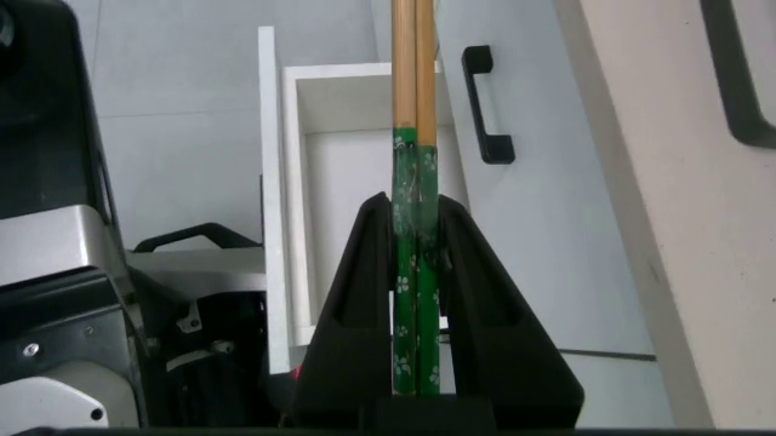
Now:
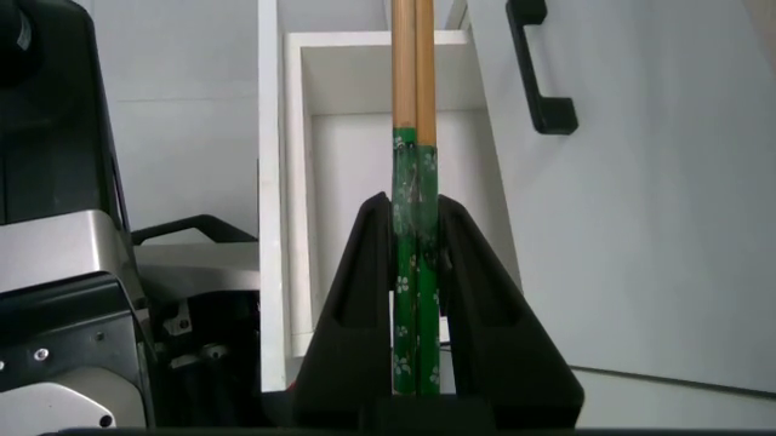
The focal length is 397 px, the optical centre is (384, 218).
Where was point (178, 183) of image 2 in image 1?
[183, 192]
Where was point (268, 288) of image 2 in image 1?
[273, 287]
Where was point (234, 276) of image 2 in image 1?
[240, 279]
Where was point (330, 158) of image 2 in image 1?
[324, 171]
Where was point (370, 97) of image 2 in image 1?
[358, 117]
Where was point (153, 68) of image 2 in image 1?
[157, 84]
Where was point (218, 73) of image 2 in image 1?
[218, 88]
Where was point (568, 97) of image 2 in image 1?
[507, 134]
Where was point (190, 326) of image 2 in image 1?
[200, 324]
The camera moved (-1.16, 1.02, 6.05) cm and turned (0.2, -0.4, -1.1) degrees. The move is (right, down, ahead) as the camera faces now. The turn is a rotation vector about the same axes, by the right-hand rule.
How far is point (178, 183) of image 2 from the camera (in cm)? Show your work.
Same point in image 1: (183, 192)
Lens distortion: small
Corrected for the turn = (183, 192) rotated by (-0.2, 0.4, 1.1) degrees = (187, 190)
Parallax in x = 187 - 178 = 9 px, too small to triangulate
Depth: about 80.5 cm
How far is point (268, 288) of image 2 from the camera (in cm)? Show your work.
Same point in image 1: (273, 287)
Lens distortion: small
Corrected for the turn = (273, 287) rotated by (-0.2, 0.4, 1.1) degrees = (275, 286)
Parallax in x = 275 - 268 = 7 px, too small to triangulate
Depth: about 29.5 cm
